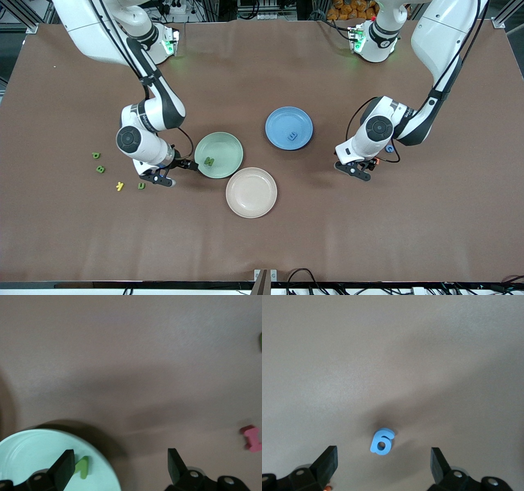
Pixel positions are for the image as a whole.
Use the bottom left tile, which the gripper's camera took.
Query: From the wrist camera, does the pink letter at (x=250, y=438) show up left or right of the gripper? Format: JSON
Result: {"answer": "right"}
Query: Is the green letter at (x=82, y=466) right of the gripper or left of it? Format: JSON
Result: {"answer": "left"}
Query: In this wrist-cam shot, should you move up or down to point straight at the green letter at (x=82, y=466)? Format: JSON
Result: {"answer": "down"}
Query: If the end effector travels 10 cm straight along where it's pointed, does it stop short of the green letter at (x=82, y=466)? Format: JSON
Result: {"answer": false}
